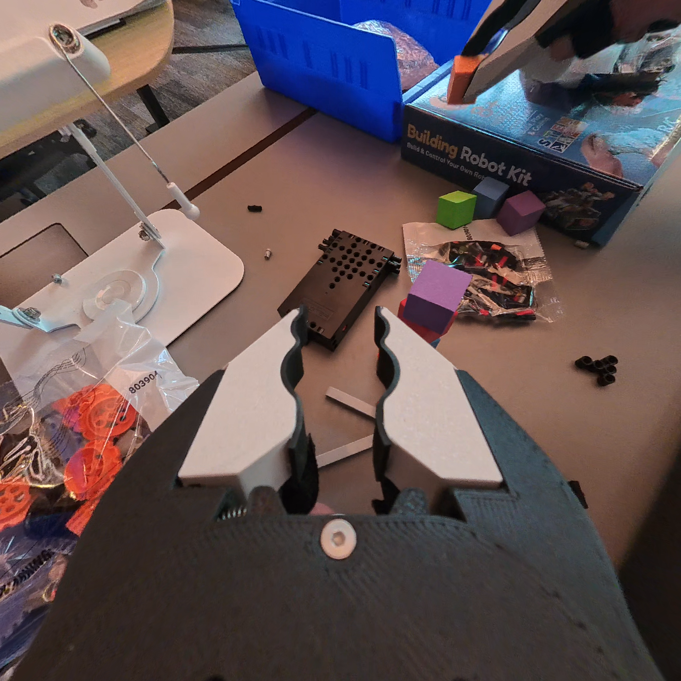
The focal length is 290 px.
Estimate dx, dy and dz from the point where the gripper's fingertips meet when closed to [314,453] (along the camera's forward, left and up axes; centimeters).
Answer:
(6.0, 2.0, -9.9)

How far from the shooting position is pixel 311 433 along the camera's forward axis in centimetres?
22.2

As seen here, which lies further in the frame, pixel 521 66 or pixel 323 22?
pixel 323 22

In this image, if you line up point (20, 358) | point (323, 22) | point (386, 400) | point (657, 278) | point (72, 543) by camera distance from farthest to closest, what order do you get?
point (323, 22) → point (20, 358) → point (657, 278) → point (72, 543) → point (386, 400)

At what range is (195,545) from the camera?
48mm

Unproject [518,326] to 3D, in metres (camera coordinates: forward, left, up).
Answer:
(0.244, -0.151, 0.012)

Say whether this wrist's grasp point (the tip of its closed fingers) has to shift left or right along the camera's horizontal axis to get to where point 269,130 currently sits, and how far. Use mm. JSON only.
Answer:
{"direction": "left", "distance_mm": 100}

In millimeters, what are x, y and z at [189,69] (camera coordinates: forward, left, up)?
(2089, 1104, 1983)

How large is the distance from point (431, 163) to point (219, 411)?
0.36 metres

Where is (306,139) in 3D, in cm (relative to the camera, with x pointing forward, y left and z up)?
(38.4, 4.6, 27.0)

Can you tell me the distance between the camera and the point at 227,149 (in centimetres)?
39.3

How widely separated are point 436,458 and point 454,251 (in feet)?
0.82

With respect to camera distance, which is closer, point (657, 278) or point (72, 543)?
point (72, 543)

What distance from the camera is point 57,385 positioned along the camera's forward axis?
0.23 metres

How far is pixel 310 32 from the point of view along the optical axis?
12.70 inches

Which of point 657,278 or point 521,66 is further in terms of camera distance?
point 657,278

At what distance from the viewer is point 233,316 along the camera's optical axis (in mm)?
275

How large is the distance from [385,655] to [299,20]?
493mm

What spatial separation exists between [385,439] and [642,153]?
0.34 m

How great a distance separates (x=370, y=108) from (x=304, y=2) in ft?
0.86

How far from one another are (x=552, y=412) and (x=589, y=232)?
175mm

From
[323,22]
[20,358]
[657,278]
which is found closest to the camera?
[657,278]

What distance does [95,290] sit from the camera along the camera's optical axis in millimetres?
289

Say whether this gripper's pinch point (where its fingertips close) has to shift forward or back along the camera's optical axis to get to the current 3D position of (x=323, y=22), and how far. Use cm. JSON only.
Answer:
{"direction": "forward", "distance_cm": 15.1}

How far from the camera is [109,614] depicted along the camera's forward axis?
0.04 meters

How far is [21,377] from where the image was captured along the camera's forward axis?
23.0cm

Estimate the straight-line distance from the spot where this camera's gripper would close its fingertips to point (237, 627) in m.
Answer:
0.13
